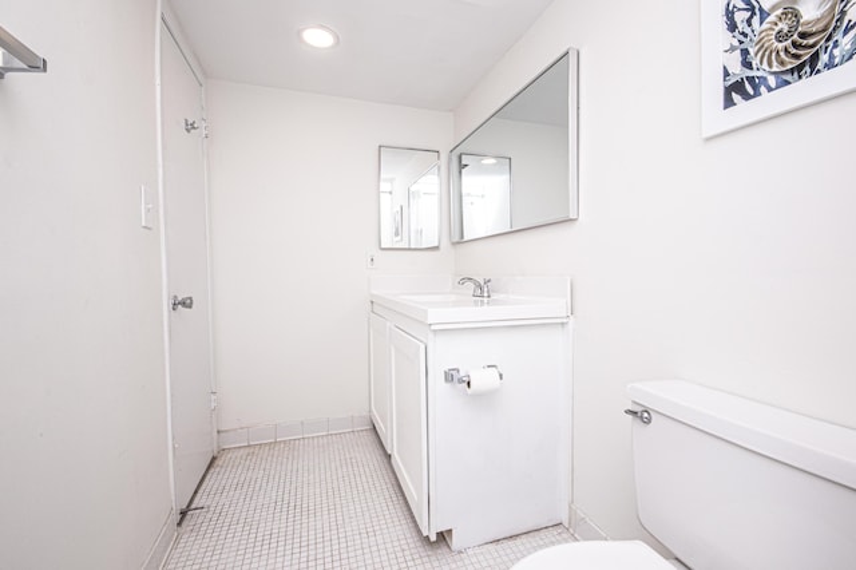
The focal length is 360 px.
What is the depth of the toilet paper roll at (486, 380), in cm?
119.1
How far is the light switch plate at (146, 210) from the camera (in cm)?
120.4
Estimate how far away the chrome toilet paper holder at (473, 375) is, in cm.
122.9
